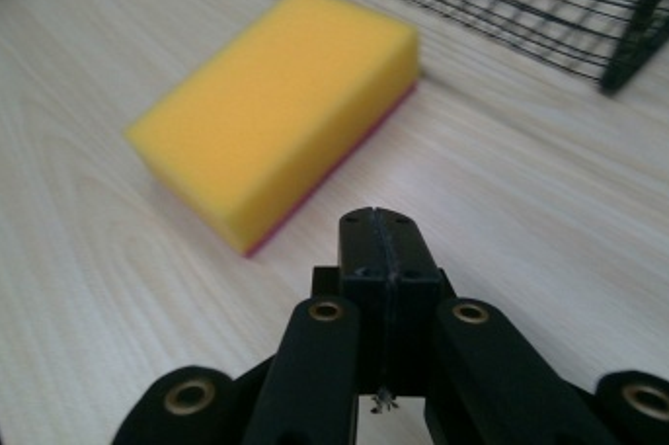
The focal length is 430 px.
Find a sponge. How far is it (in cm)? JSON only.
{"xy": [279, 114], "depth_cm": 15.8}
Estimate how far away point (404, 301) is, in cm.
7.3
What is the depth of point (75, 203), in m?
0.19
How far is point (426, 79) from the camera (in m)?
0.19
